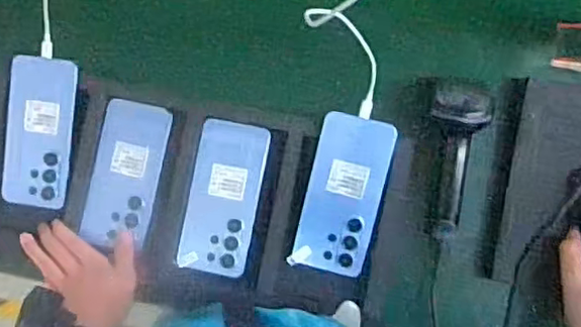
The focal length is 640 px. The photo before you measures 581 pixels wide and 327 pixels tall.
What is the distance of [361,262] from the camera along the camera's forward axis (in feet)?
2.260

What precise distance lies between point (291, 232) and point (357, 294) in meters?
0.097

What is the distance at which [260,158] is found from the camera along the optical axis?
707 millimetres

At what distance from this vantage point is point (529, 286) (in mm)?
648

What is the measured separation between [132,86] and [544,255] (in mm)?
472

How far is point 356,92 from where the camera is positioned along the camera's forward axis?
2.219 feet

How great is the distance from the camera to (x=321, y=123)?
0.691 metres

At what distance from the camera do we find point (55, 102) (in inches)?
27.93

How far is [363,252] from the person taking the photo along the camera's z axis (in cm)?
68.9

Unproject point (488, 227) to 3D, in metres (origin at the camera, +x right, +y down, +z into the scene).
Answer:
(0.208, 0.067, 0.676)

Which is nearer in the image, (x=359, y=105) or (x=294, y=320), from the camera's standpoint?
(x=294, y=320)

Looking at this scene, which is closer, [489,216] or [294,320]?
[294,320]

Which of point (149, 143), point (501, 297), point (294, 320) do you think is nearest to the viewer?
point (294, 320)

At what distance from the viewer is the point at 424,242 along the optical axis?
26.72 inches

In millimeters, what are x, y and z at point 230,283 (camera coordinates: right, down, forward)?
(-66, 132, 700)

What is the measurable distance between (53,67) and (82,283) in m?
0.242

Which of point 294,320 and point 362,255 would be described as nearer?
point 294,320

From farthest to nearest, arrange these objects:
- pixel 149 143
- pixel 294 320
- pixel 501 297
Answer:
pixel 149 143 > pixel 501 297 > pixel 294 320

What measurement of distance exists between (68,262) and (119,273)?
2.31 inches

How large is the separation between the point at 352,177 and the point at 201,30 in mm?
228

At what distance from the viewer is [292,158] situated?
0.701m

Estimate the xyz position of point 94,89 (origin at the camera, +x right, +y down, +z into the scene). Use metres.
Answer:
(-0.220, -0.083, 0.711)

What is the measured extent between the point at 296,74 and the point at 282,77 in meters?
0.016
